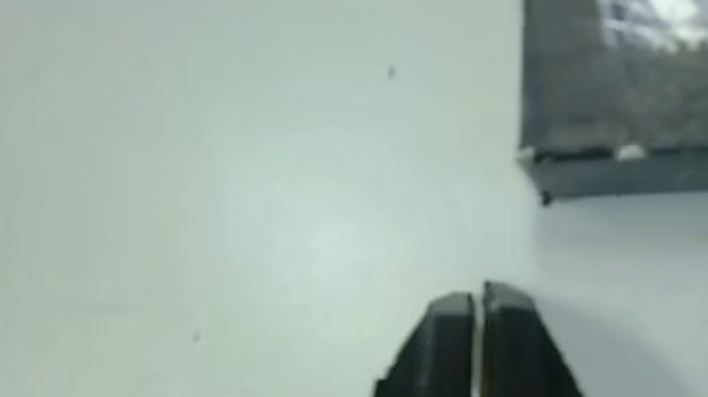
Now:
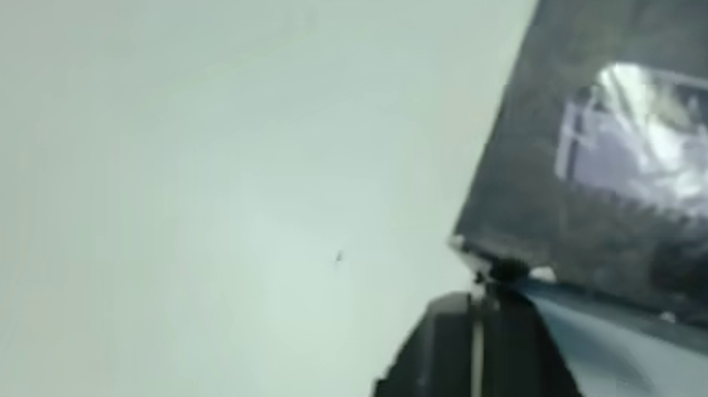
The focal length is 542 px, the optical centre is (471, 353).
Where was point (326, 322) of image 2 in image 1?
[391, 121]
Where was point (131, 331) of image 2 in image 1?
[196, 163]
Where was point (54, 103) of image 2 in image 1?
out of view
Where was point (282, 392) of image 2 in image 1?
[353, 200]
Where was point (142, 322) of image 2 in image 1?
[206, 152]
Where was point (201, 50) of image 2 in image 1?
out of view
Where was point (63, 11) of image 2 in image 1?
out of view
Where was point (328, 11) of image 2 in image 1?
out of view
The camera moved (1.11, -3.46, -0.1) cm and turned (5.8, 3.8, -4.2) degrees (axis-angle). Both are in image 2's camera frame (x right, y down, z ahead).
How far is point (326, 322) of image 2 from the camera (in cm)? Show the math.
Match in image 1: (391, 121)
Lens distortion: small
Corrected for the turn = (391, 121) rotated by (-5.8, -3.8, 4.2) degrees = (372, 175)
Disparity in y = 175 - 322 = -147 px
Pixels from centre = 175 - 353 = -178 px
Depth = (focal length · move down - pixels from centre · move ahead) / disparity = (542 · (-3.46) - (-178) · (-0.1)) / (-147) = (-1875.32 - 17.8) / (-147) = -1893.12 / (-147) = 12.9 cm
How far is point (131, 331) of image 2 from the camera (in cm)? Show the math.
Match in image 1: (196, 163)
Lens distortion: small
Corrected for the turn = (196, 163) rotated by (-5.8, -3.8, 4.2) degrees = (172, 196)
Disparity in y = 196 - 331 = -135 px
Pixels from centre = 196 - 353 = -157 px
Depth = (focal length · move down - pixels from centre · move ahead) / disparity = (542 · (-3.46) - (-157) · (-0.1)) / (-135) = (-1875.32 - 15.7) / (-135) = -1891.02 / (-135) = 14.0 cm
